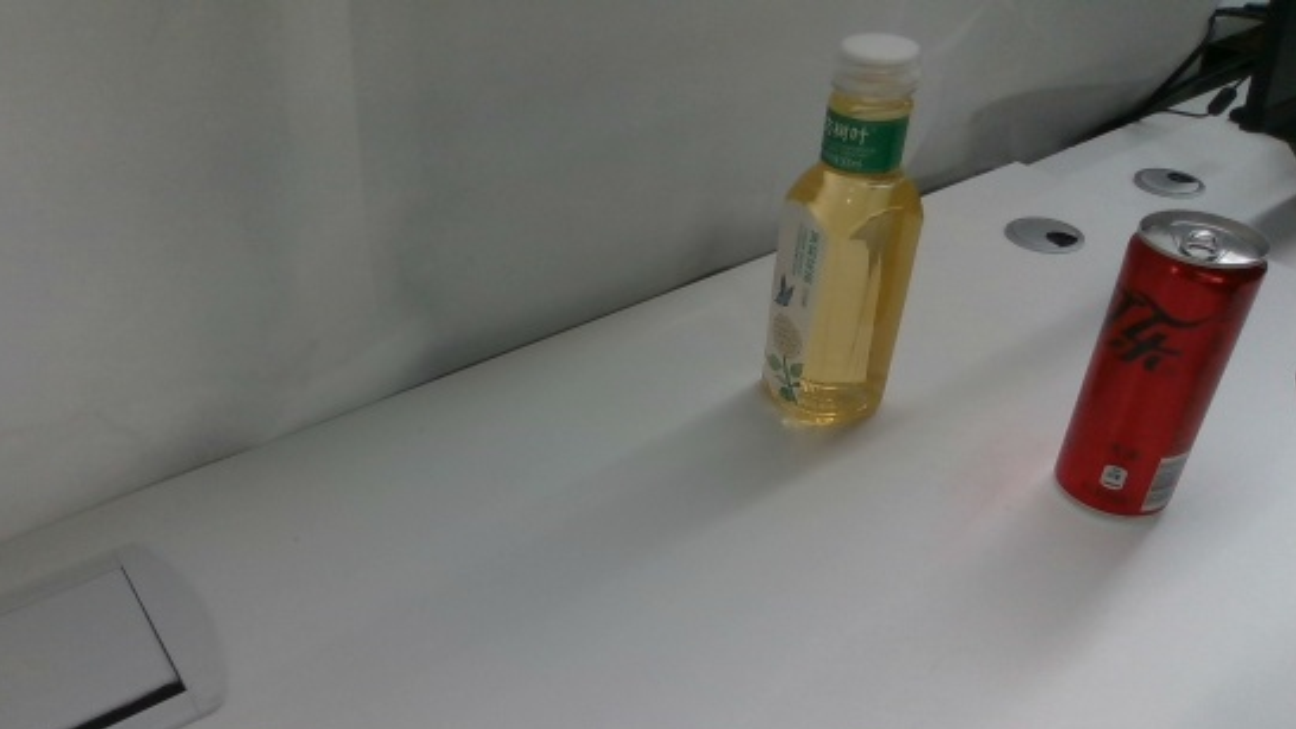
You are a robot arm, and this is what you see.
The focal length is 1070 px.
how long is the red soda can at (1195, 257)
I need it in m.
Approximately 0.136 m
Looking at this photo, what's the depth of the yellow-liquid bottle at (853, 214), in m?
Approximately 0.505 m
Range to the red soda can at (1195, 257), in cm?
Approximately 44.4 cm
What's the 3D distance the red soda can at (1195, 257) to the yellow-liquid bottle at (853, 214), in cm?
Approximately 14.1 cm
